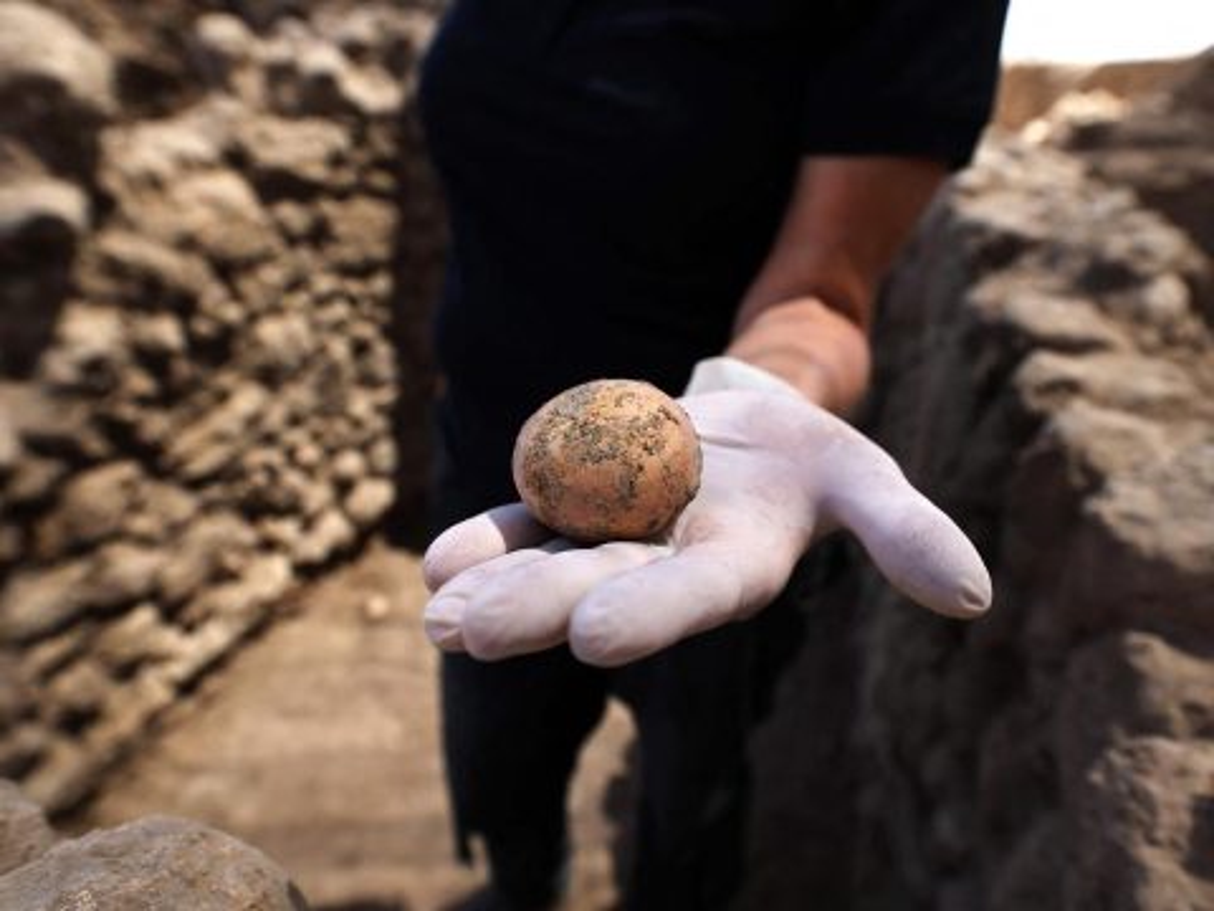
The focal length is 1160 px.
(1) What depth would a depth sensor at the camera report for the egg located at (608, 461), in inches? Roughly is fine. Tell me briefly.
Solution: Its depth is about 13 in.
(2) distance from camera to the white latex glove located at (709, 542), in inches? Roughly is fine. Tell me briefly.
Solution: Depth: 13 in.
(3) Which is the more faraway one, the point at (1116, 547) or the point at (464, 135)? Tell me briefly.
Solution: The farther one is the point at (464, 135).
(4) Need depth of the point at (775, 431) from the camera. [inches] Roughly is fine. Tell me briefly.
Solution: Close to 14 in.
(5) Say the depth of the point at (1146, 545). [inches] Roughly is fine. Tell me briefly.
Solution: Maybe 15 in.
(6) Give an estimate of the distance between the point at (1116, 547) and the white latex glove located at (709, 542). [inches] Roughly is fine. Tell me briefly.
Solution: Just about 7 in.
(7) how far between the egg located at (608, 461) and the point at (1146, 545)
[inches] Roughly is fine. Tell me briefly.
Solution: That's roughly 7 in.
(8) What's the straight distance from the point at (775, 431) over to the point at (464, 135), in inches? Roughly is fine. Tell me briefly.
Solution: I'd say 8 in.
